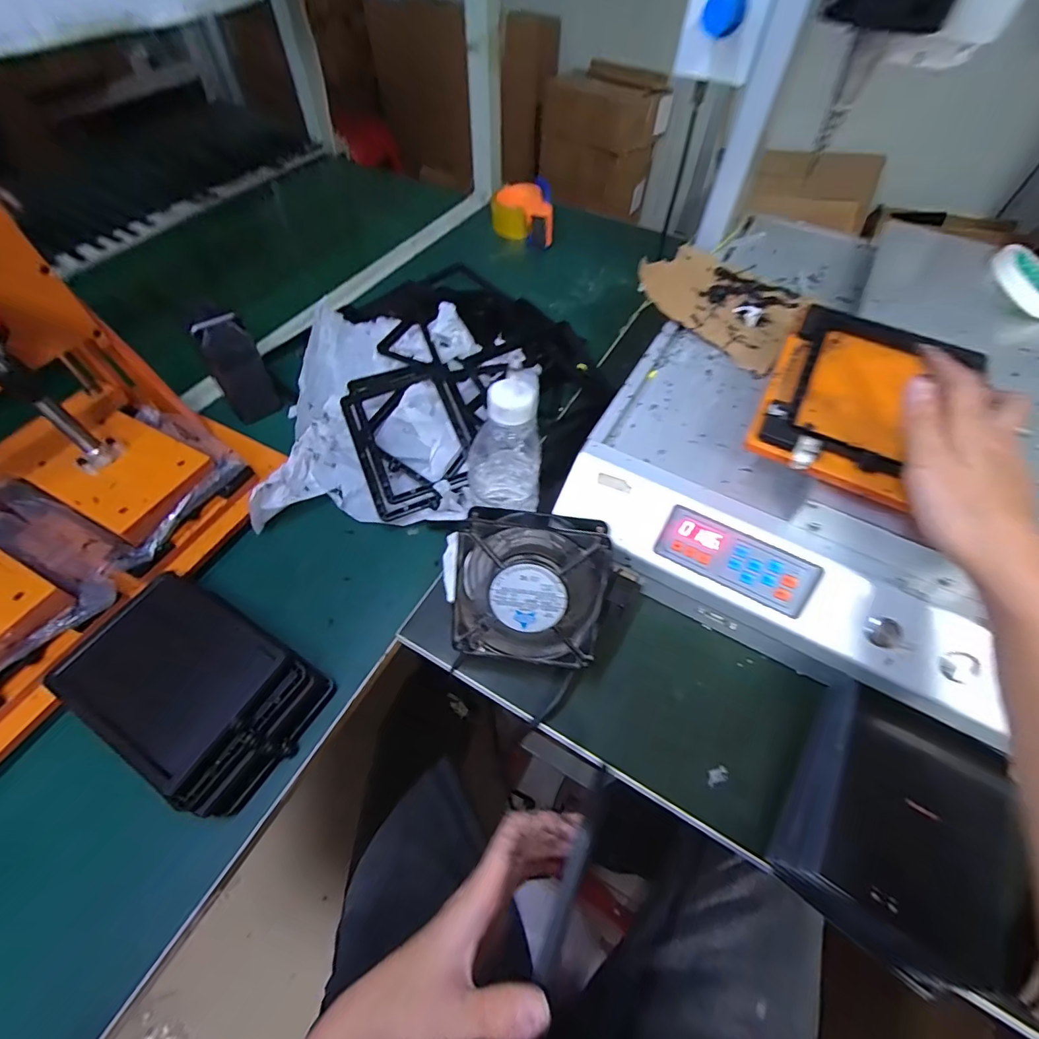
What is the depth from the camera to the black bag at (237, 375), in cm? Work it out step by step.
Edge pixels: (209, 316), (265, 417)
Real size across the view: about 13.3 cm
Size in the image = sqrt((265 - 209)^2 + (417 - 316)^2) = 115 px
Focal length: about 460 px
Distance from the camera = focal length * real size / size in the image = 460 * 13.3 / 115 = 53.2 cm
